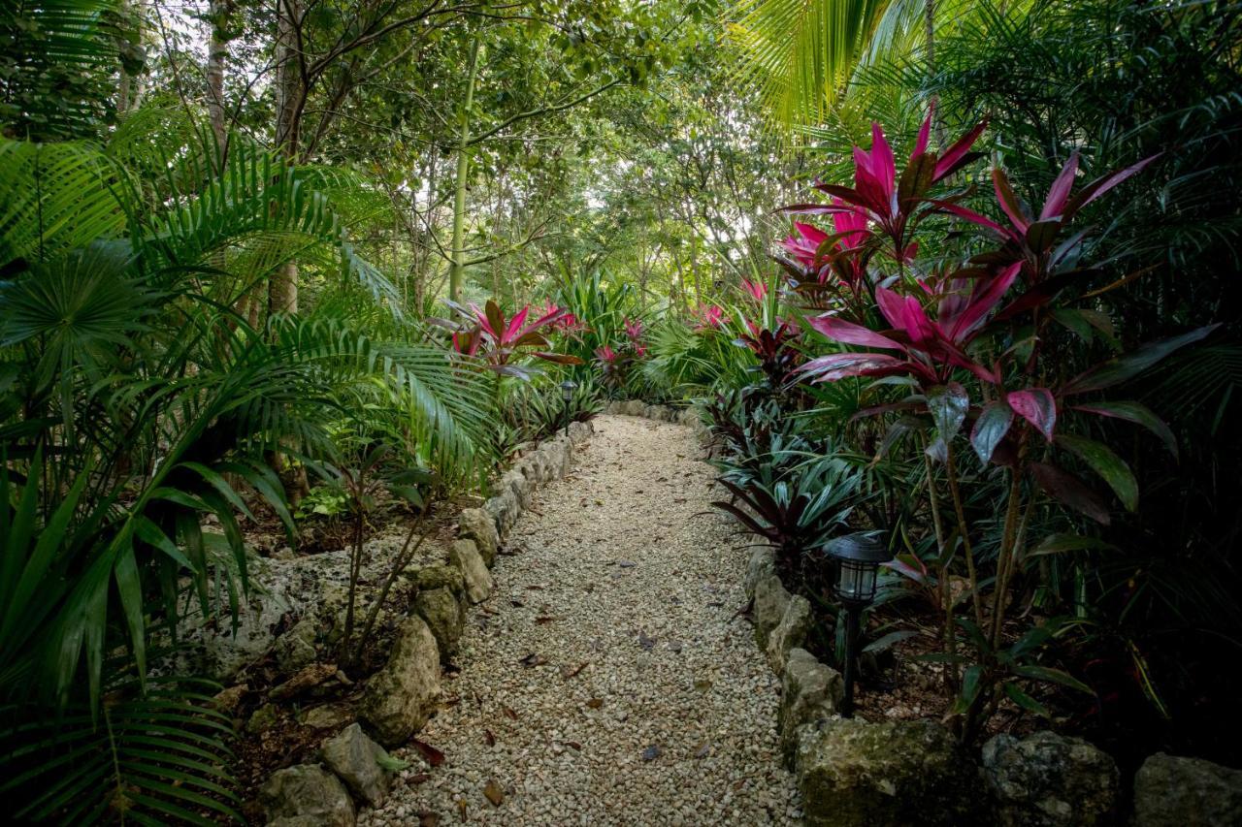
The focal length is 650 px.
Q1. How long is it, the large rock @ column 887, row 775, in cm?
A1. 37.9 centimetres

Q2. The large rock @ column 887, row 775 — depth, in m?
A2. 1.290 metres

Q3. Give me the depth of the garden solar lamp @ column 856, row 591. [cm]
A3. 144.7 centimetres

